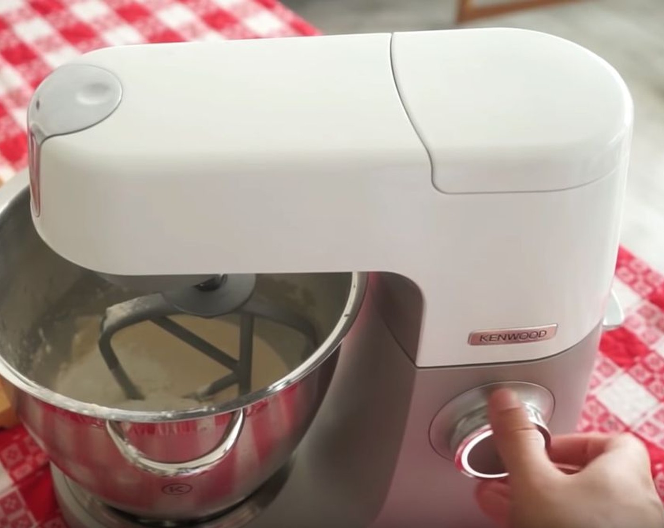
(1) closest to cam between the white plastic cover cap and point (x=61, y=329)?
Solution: white plastic cover cap
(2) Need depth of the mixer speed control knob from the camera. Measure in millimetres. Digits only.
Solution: 739
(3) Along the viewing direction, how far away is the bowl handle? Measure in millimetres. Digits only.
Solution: 718
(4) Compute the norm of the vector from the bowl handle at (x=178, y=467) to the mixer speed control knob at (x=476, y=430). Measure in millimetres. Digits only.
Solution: 176
